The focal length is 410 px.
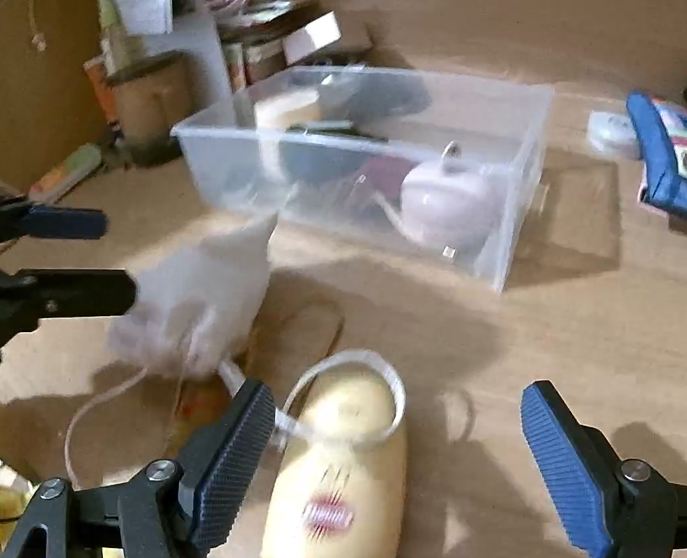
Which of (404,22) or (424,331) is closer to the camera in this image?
(424,331)

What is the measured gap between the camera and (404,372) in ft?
0.622

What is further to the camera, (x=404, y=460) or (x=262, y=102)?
(x=262, y=102)

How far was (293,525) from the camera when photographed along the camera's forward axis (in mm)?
118

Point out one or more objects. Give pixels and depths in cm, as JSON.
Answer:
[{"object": "cream yellow tube", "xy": [336, 507], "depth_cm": 12.0}]

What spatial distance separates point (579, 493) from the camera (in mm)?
63

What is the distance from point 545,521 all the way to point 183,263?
0.188 metres

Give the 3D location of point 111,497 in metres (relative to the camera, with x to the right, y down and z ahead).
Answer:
(-0.051, 0.045, 0.068)

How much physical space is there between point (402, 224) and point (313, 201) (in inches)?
2.44

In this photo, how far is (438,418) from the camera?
0.169 meters

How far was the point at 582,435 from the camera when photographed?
75 millimetres

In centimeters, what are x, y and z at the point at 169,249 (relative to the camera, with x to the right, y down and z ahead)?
(-13.3, -2.2, 29.2)

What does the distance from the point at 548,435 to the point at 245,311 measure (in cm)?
13.9

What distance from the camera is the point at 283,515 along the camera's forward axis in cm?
12.2

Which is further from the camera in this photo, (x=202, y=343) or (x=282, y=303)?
(x=282, y=303)

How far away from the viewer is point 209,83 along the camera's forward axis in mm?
409

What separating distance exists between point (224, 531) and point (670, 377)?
211 millimetres

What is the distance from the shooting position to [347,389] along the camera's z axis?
156 mm
